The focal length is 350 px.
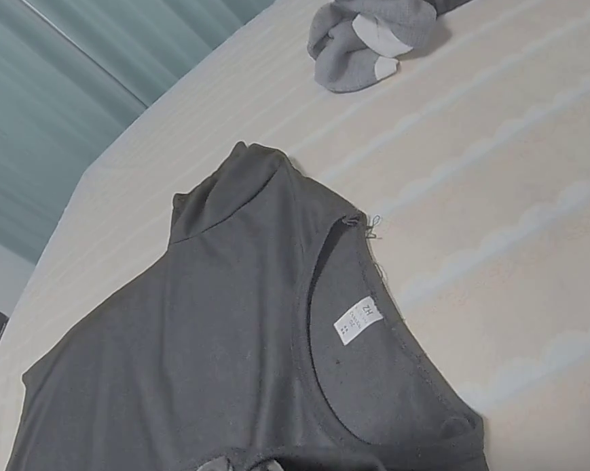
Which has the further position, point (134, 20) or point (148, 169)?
point (134, 20)

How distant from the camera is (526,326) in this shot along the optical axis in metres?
0.170

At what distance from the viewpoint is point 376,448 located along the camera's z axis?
0.169m

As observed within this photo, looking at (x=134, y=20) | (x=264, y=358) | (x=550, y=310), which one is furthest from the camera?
(x=134, y=20)

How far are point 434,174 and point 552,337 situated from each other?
0.149m

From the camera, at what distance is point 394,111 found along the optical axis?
0.344 metres

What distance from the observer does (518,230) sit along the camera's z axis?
8.06 inches

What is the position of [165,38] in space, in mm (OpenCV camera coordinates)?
(-539, -890, 1399)

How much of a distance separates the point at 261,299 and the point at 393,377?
12.8cm

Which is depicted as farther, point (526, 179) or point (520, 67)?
point (520, 67)

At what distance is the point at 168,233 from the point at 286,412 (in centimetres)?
34.3

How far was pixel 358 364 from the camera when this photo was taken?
209 millimetres

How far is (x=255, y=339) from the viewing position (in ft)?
0.857

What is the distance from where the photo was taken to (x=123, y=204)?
0.728 meters

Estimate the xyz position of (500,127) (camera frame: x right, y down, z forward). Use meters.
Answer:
(0.161, -0.085, 0.258)

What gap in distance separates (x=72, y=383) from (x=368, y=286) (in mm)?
414

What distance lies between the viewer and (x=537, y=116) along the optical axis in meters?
0.243

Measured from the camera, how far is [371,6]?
376mm

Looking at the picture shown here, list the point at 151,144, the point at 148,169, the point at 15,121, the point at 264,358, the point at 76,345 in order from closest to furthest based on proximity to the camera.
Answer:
the point at 264,358
the point at 76,345
the point at 148,169
the point at 151,144
the point at 15,121

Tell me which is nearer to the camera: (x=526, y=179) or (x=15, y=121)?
(x=526, y=179)

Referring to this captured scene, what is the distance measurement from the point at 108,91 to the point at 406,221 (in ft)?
5.740

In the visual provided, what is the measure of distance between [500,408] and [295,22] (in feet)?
2.863

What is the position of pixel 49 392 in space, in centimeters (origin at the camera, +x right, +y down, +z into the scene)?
(-36.2, 23.1, 40.8)
